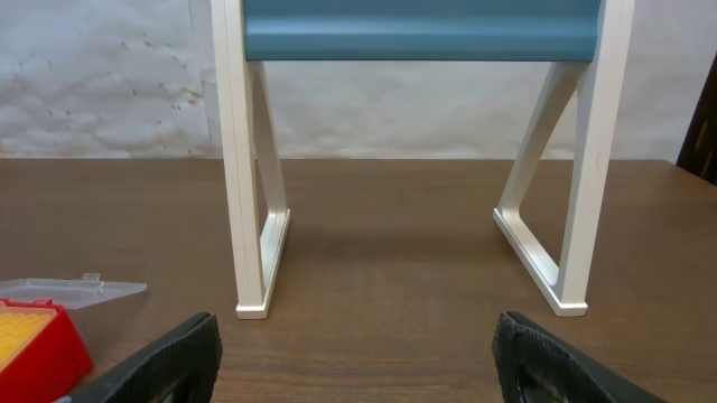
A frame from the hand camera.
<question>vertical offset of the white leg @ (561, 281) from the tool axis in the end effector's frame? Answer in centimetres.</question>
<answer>13.5 cm down</answer>
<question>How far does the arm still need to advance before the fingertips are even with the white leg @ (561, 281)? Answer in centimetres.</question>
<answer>18.3 cm</answer>
